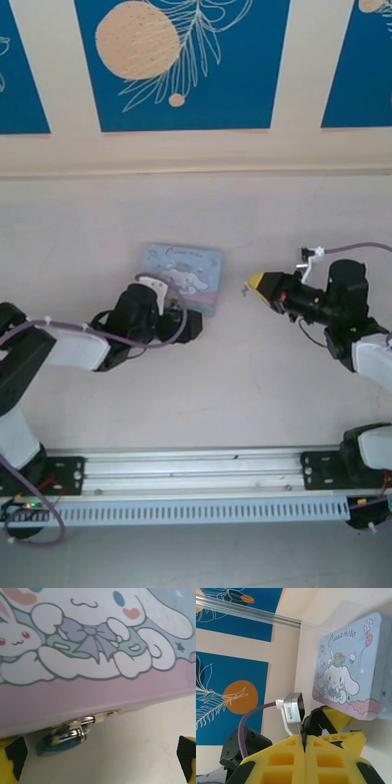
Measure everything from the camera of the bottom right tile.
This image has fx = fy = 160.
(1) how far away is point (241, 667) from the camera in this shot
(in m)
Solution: 0.789 metres
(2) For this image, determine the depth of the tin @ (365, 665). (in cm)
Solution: 18.6 centimetres
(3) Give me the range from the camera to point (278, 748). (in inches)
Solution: 2.9 inches
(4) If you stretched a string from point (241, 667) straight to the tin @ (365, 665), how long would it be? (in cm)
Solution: 69.3 centimetres
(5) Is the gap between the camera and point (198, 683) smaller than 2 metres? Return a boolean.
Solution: true
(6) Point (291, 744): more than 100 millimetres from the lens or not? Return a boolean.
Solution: false
